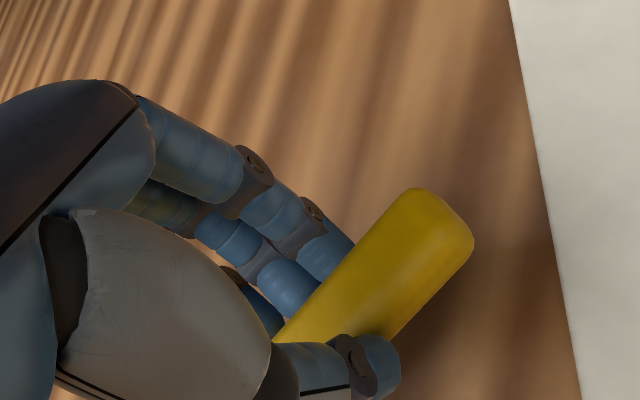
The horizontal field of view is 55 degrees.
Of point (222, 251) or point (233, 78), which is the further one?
point (233, 78)

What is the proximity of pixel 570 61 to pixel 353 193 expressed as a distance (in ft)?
0.27

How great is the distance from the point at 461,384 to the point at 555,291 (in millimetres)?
35

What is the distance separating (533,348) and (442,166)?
0.209ft

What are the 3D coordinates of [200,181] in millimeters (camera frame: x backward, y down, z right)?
(-134, -4, -26)

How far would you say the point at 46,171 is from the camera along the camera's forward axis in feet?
0.27

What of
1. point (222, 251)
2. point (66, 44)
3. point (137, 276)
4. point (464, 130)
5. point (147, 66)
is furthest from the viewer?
point (66, 44)

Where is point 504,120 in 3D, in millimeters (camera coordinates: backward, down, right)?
(-184, -24, 55)

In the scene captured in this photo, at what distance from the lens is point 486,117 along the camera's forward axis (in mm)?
189

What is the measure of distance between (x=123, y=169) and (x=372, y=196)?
4.80 inches

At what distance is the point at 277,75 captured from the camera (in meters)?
0.27

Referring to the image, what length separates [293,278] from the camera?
162 millimetres

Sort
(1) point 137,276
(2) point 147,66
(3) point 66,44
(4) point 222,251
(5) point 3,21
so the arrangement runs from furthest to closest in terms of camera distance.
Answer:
(5) point 3,21
(3) point 66,44
(2) point 147,66
(4) point 222,251
(1) point 137,276

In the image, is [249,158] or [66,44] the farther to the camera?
[66,44]

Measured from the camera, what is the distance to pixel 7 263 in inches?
2.63

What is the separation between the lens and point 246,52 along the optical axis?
29.8 cm

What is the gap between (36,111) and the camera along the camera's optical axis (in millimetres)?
93

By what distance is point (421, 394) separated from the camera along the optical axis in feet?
0.56

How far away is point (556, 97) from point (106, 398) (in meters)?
0.14

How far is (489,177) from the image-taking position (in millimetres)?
181

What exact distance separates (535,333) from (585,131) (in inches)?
2.14

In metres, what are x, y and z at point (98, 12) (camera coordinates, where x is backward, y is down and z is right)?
(-0.460, -0.141, -0.166)
